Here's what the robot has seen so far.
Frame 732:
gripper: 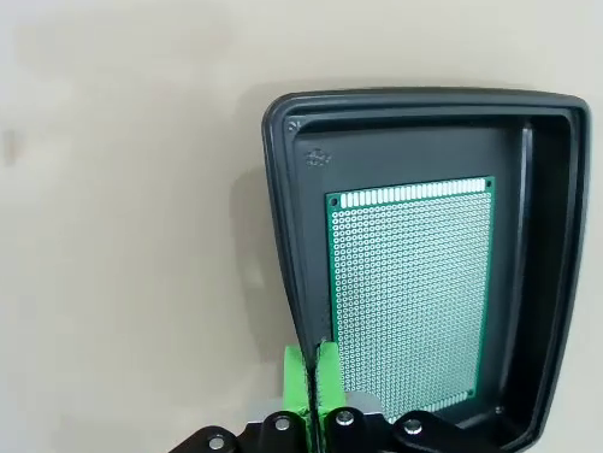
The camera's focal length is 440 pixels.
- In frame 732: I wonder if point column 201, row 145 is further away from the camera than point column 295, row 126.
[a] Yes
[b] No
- [a]
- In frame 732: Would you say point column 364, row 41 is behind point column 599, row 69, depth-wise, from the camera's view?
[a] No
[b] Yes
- [a]
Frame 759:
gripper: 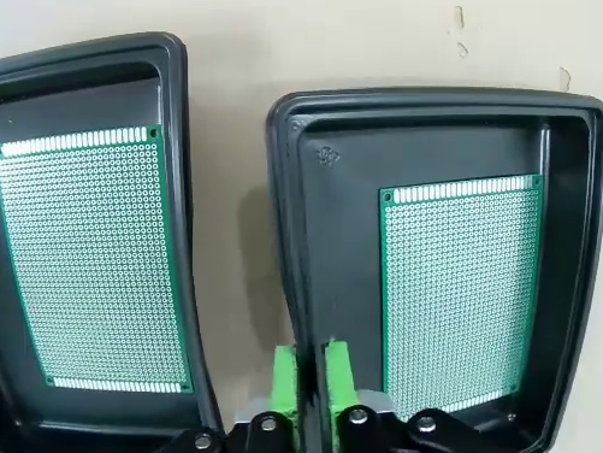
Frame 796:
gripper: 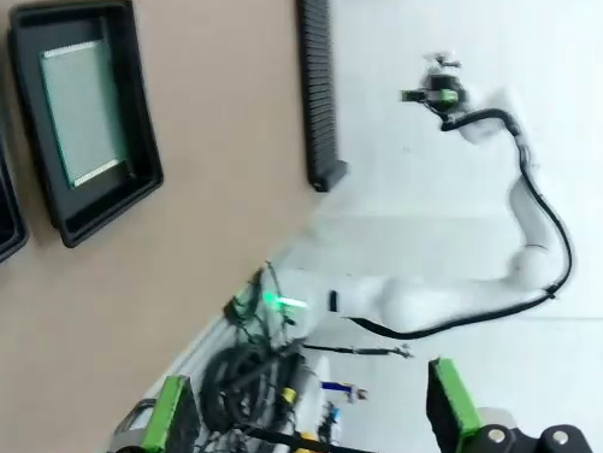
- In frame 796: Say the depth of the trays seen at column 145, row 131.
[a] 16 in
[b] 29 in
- [a]
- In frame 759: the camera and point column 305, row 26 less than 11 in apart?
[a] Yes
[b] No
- [a]
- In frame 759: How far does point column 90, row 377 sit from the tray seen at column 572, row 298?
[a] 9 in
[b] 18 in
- [a]
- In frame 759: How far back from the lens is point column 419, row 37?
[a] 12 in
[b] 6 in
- [b]
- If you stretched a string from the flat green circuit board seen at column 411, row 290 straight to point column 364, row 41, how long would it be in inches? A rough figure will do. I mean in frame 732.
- 4 in.
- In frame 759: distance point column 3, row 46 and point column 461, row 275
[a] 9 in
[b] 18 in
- [a]
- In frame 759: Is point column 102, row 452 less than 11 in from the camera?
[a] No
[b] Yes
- [b]
